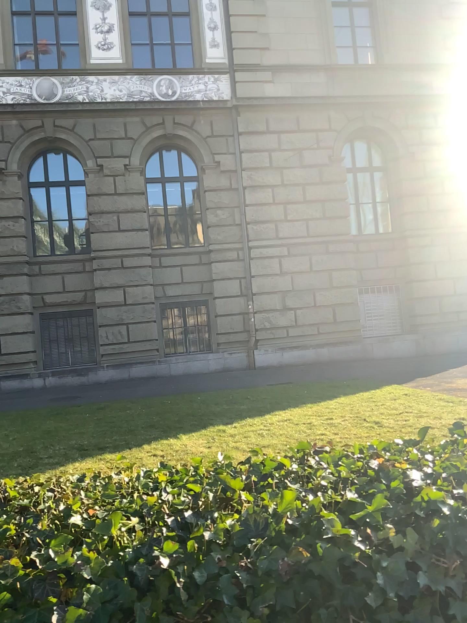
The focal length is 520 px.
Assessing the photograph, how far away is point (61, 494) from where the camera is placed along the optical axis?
5.38ft

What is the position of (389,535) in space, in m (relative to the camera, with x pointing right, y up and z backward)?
(0.40, -0.59, -1.32)

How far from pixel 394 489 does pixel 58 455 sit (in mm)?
3919

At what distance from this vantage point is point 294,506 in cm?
143

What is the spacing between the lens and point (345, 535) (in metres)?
1.33

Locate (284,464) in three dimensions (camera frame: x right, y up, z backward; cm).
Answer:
(18, -55, -179)

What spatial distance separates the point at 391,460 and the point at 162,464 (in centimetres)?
78

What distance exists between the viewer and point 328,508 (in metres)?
1.44

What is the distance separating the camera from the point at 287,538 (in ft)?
4.28

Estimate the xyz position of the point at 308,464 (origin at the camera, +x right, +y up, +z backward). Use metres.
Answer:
(0.26, -0.55, -1.77)

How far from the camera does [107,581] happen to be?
1.17 metres

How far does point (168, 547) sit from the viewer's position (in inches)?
49.8

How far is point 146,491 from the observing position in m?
1.58

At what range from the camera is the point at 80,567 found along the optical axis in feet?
4.09
